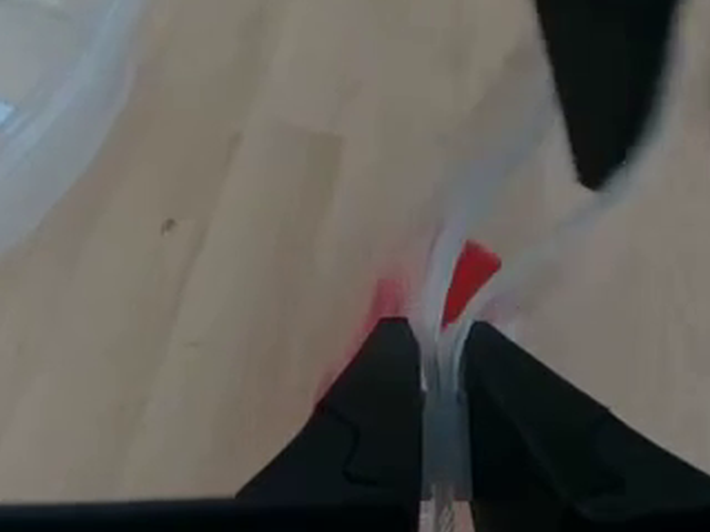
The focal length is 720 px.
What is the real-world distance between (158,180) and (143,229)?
23mm

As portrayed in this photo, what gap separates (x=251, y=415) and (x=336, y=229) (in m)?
0.080

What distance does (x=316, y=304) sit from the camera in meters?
0.273

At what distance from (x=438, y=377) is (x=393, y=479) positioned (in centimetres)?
3.0

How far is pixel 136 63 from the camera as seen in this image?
31.9cm

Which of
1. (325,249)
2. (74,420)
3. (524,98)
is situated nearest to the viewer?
(74,420)

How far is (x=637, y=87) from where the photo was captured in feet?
0.395

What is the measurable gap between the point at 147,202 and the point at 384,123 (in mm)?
105

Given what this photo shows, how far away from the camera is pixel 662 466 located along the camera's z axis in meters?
0.064

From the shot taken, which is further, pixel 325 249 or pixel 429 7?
pixel 429 7

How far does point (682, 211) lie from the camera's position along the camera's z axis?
300 millimetres

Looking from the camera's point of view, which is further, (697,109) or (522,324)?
(697,109)

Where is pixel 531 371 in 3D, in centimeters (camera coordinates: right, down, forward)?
(2.1, 1.3, 8.6)

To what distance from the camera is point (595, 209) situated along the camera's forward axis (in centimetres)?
29.8

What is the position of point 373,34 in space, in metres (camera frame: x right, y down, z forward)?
(0.009, -0.109, 0.334)

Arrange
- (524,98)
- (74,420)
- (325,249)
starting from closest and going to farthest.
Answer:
1. (74,420)
2. (325,249)
3. (524,98)

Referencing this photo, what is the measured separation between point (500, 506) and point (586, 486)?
22mm

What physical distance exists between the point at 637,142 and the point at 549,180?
18.0 centimetres

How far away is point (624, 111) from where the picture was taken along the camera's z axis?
0.405 ft

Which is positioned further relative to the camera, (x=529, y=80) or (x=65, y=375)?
(x=529, y=80)

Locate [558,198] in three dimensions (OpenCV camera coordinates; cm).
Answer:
(8.6, -2.9, 29.9)

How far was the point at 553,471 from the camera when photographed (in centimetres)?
6.4

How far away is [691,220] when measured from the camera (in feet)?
0.979
